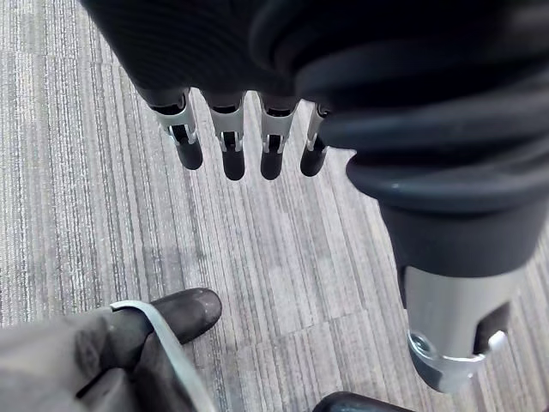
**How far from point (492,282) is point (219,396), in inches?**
Roughly 15.7 inches

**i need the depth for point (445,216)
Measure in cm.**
Roughly 5.3 centimetres

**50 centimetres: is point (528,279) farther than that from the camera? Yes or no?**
Yes

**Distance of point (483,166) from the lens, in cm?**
Roughly 4.6 centimetres

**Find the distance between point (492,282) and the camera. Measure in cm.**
Roughly 6.1 centimetres

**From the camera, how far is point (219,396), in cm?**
Roughly 35.4 centimetres

